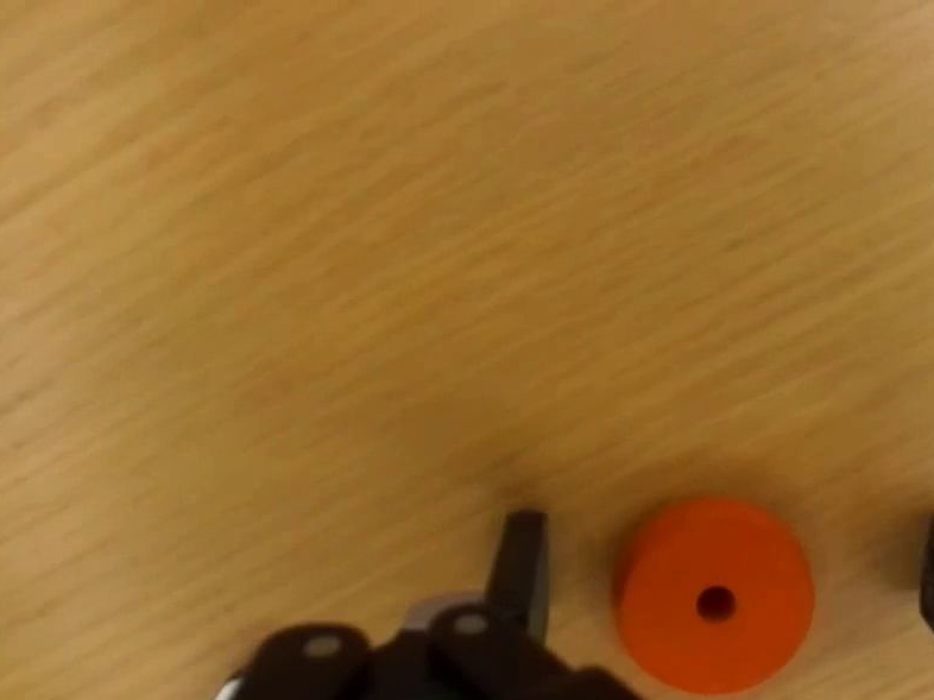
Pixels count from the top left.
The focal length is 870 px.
Operator: the orange token, width
Robot: Approximately 3.6 centimetres.
Operator: Range to the orange token?
Robot: Approximately 15.5 centimetres.
